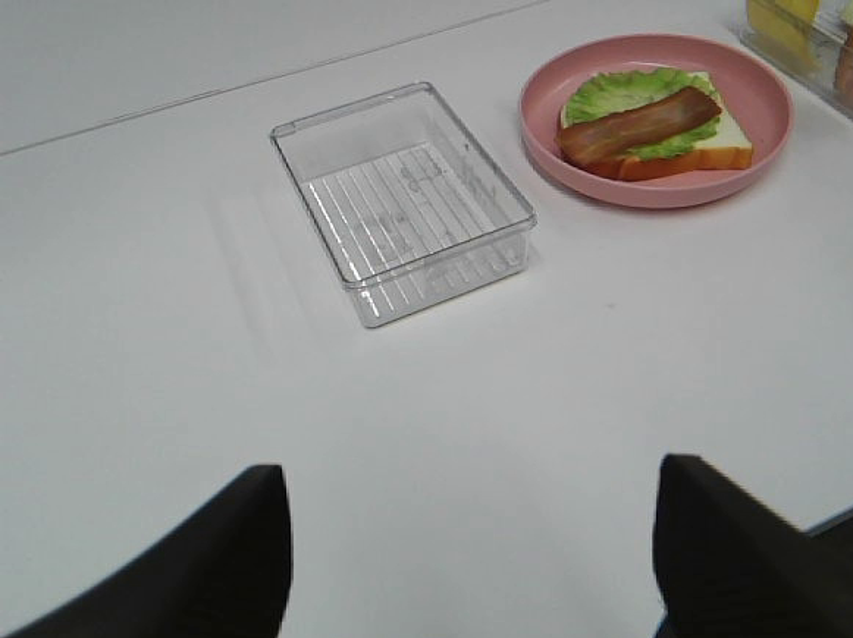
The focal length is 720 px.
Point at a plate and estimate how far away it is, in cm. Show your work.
Position in the image: (755, 96)
Edges: (521, 121), (792, 121)
Size in pixels = 792 − 521 = 271 px
True size ≈ 20.4 cm
Distance from the camera = focal length × true size / size in pixels = 720 × 20.4 / 271 = 54.2 cm
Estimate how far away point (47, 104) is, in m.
0.685
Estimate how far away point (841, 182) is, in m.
0.542
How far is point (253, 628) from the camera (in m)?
0.102
